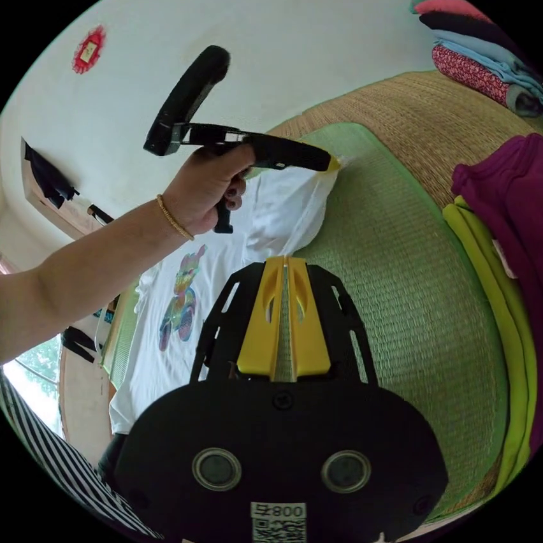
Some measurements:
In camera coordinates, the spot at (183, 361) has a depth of 0.34 m.
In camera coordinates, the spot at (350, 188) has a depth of 0.27 m.
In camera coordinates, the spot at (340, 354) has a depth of 0.06 m.
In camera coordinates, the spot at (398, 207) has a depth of 0.21 m.
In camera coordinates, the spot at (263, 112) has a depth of 0.66 m.
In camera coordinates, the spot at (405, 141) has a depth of 0.24 m.
